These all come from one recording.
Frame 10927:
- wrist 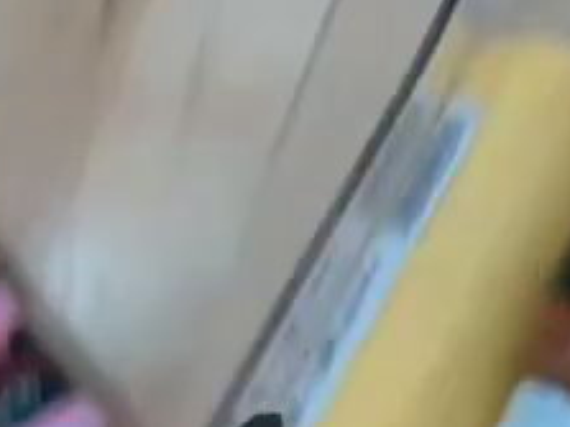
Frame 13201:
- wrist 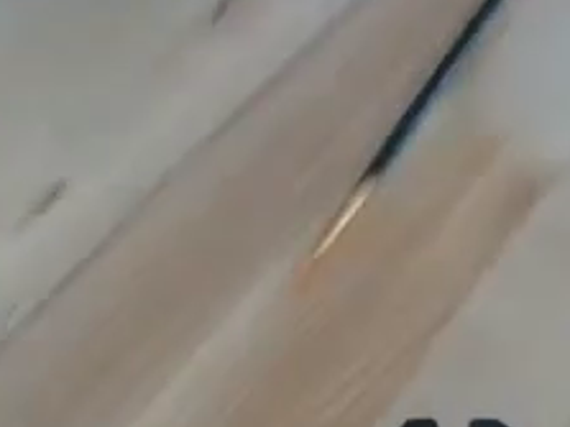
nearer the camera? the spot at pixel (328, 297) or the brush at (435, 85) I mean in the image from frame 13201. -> the spot at pixel (328, 297)
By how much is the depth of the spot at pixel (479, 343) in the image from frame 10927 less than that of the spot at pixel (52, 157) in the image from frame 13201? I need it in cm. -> 4.5 cm
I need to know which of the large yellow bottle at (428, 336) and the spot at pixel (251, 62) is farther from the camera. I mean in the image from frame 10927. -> the spot at pixel (251, 62)
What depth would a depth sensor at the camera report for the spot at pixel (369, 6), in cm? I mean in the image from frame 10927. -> 22.8 cm
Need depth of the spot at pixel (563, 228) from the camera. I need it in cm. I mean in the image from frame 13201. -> 22.8 cm
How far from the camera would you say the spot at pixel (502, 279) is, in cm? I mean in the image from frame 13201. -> 21.7 cm
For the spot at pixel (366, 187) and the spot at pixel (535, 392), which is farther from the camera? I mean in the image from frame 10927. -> the spot at pixel (366, 187)
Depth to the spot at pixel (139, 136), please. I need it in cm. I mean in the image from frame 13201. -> 21.3 cm
